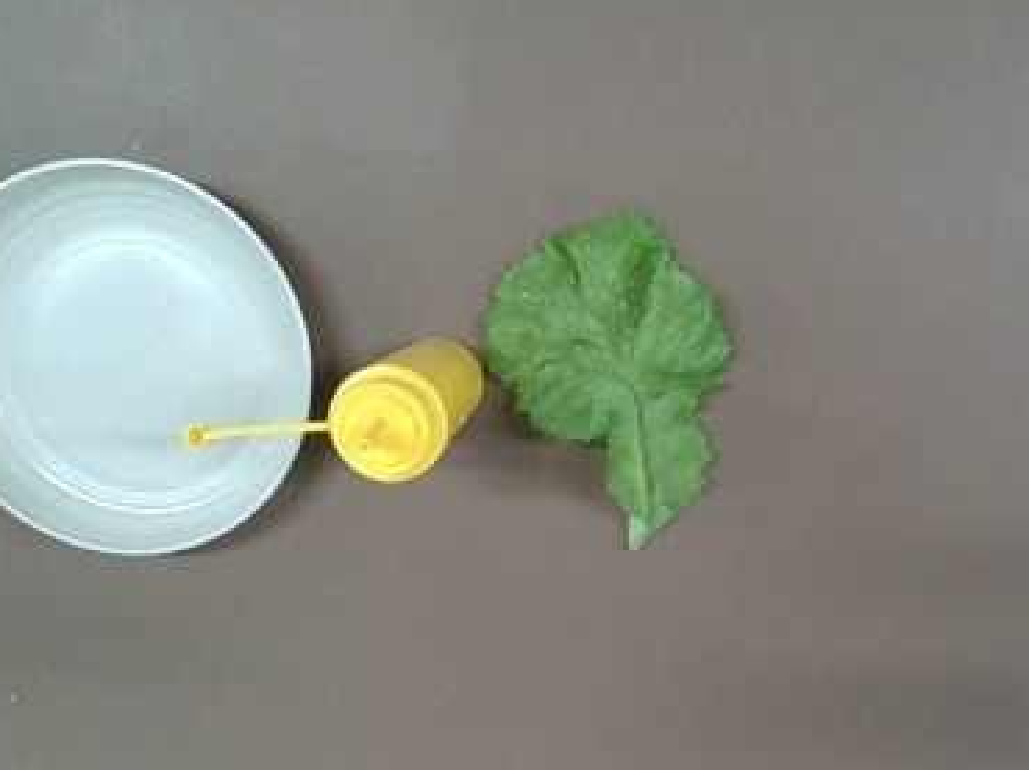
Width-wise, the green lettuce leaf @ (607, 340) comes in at 5.6 inches.
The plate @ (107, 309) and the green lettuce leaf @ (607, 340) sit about 10.1 inches from each other.
